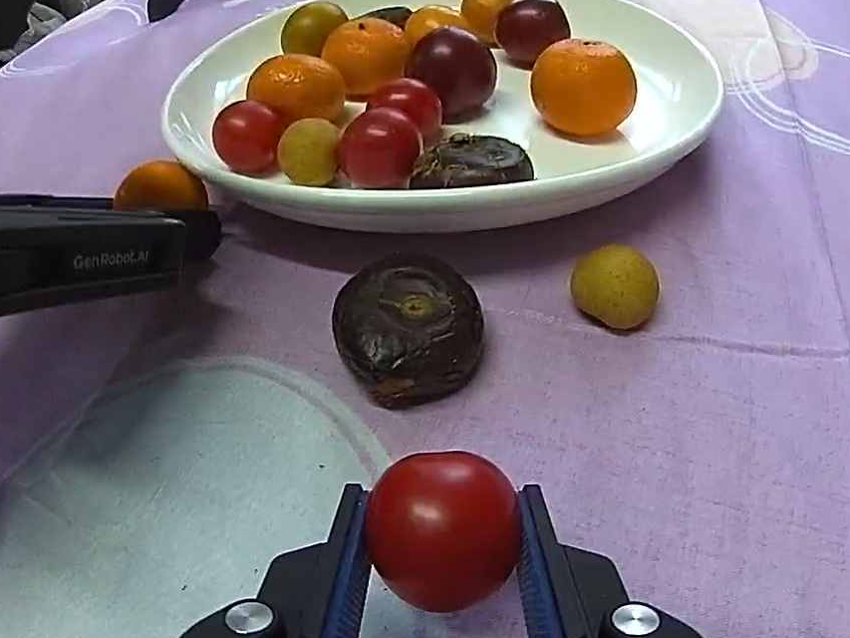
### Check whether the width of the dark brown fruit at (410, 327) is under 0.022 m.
No

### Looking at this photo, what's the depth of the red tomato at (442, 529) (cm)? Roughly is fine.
10 cm

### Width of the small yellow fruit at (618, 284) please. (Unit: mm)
28 mm

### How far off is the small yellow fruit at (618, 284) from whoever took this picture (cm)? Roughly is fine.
18 cm

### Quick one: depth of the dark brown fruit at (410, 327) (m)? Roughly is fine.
0.17 m

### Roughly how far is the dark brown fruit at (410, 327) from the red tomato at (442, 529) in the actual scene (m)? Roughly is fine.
0.07 m

